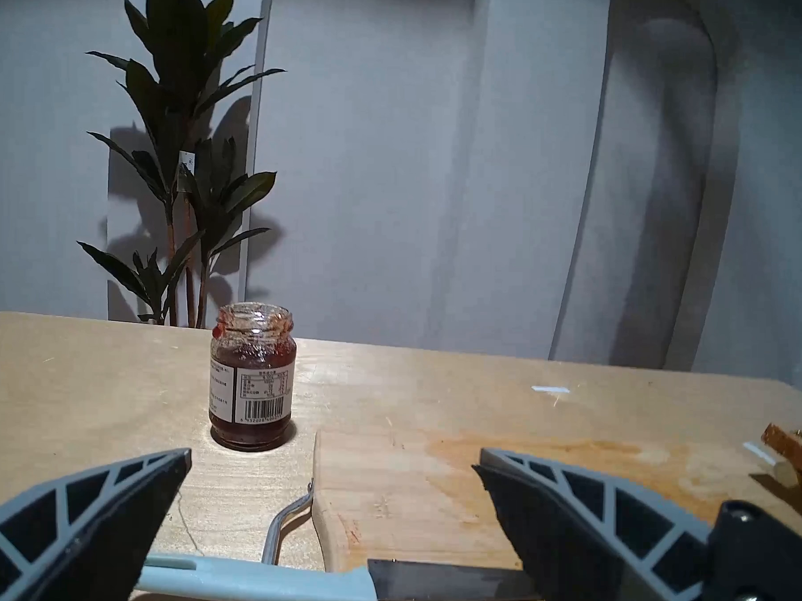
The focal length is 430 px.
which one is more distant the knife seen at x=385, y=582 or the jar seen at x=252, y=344 The jar
